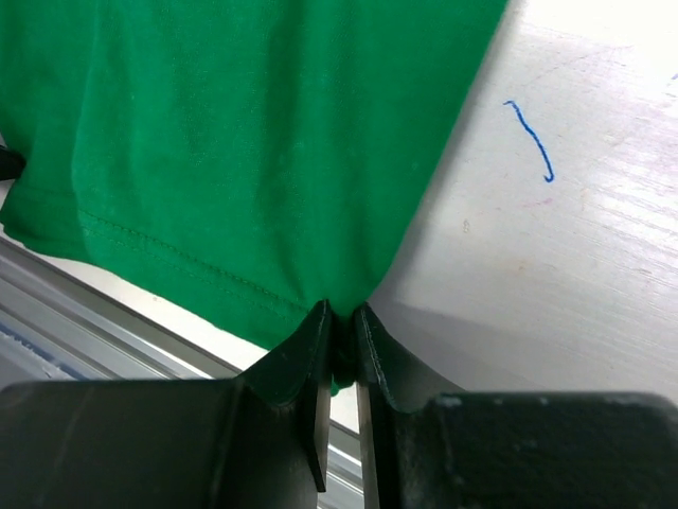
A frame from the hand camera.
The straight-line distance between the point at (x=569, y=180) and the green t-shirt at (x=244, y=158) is 0.10 m.
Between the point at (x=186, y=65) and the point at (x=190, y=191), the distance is 0.04 m.
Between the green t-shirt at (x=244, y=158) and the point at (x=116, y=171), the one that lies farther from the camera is the point at (x=116, y=171).
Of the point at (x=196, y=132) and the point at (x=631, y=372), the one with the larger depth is the point at (x=196, y=132).
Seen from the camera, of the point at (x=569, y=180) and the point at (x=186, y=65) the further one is the point at (x=186, y=65).
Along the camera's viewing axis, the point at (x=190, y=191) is 0.15 m out.
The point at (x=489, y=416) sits 0.03 m from the camera.
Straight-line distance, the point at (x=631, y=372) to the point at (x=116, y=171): 0.19 m.
